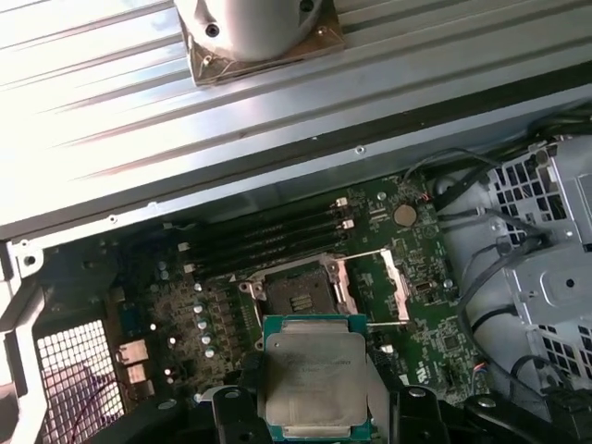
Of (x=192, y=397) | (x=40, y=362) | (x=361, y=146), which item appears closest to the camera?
(x=361, y=146)

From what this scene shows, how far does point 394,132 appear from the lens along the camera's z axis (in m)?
0.196

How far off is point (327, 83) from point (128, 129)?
21.2cm

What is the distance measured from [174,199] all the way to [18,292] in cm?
10.2

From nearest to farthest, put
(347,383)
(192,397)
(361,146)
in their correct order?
(347,383)
(361,146)
(192,397)

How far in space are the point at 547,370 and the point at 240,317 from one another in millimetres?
292

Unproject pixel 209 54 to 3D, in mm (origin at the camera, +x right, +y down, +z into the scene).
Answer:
(-85, -174, 370)

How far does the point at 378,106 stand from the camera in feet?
1.216

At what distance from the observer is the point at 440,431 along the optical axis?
0.302 feet

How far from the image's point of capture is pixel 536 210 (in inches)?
11.64

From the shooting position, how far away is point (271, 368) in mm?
156

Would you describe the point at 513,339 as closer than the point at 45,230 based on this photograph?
No

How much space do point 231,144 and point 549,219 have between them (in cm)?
29.0

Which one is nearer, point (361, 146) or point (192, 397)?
point (361, 146)

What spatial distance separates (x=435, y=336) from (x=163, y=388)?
0.250 m

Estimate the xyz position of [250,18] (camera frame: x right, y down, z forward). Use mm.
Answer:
(-38, -182, 320)

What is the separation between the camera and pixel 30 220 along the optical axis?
198 millimetres

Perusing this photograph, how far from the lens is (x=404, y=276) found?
33.8 centimetres

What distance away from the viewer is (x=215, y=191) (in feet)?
0.643

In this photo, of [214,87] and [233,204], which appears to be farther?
[214,87]

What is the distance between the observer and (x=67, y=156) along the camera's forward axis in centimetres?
37.8

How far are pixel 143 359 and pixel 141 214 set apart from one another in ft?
0.560

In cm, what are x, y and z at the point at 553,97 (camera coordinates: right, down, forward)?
(14.0, -6.9, 19.5)
